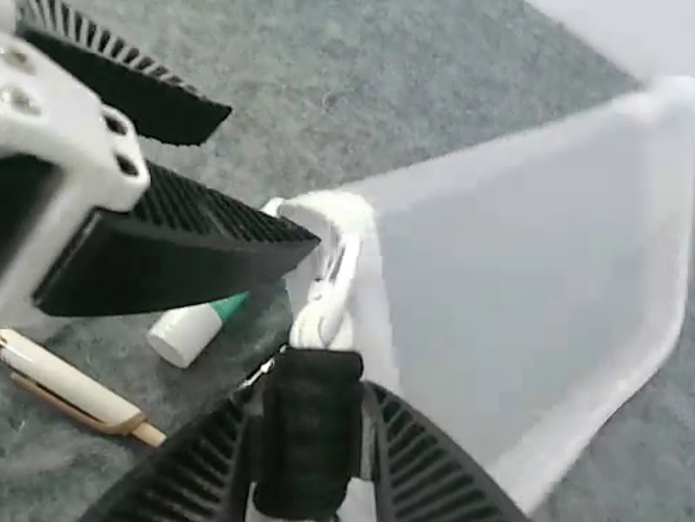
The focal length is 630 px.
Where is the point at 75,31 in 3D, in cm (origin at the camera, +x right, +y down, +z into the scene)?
(-6.0, -5.1, 14.4)

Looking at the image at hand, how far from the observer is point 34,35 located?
130 millimetres

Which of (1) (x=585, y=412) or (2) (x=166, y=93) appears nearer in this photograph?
(2) (x=166, y=93)

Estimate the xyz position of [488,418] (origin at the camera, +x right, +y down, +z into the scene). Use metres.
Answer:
(0.054, 0.060, 0.239)

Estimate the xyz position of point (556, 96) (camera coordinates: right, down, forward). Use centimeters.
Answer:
(12.7, -10.0, 38.8)

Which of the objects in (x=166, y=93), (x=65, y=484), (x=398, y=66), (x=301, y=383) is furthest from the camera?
(x=398, y=66)

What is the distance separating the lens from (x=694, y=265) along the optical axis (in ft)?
1.156

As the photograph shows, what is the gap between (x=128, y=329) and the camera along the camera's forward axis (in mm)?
251

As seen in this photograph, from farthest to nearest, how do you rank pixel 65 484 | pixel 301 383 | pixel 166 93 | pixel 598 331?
pixel 598 331 > pixel 65 484 > pixel 166 93 > pixel 301 383

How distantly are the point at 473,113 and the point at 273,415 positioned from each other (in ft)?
0.924

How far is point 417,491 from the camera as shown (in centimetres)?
9.4

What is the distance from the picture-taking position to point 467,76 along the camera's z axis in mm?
374

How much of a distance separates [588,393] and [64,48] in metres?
0.245

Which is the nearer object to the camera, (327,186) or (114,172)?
(114,172)

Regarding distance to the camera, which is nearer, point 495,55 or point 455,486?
point 455,486

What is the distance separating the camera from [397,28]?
37.7cm

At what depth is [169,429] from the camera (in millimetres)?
237

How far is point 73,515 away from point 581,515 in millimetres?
197

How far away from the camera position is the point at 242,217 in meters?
0.129

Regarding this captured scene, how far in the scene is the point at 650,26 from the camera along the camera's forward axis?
419mm

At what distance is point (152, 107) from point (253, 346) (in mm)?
124

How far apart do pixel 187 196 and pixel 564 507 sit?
21.9 centimetres

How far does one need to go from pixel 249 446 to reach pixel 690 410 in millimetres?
266
